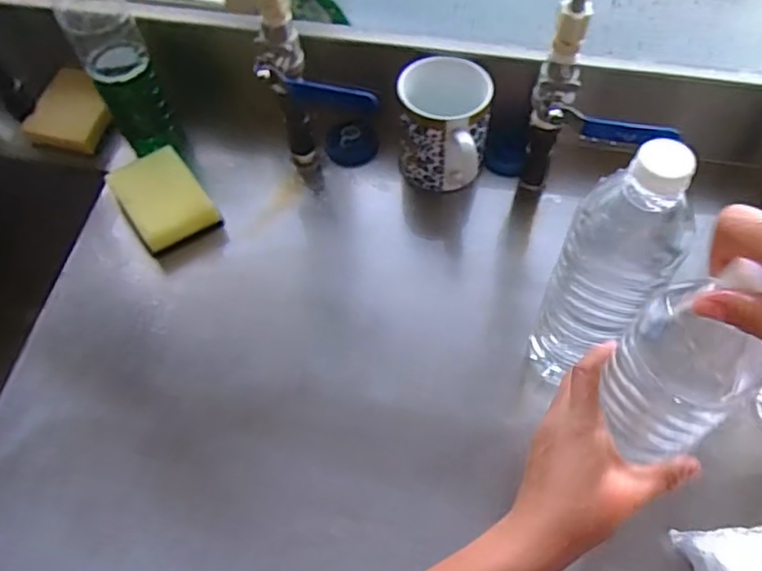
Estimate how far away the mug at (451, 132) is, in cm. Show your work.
Edges: (443, 55), (443, 193)
True span ≈ 13.7 cm
Apparent span = 193 - 55 = 138 px
Focal length ≈ 610 px
Distance from the camera = focal length * true span / apparent span = 610 * 13.7 / 138 = 60.6 cm
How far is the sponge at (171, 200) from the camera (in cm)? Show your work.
Edges: (137, 158), (187, 240)
True span ≈ 9.7 cm
Apparent span = sqrt((187 - 137)^2 + (240 - 158)^2) = 96 px
Distance from the camera = focal length * true span / apparent span = 610 * 9.7 / 96 = 61.6 cm
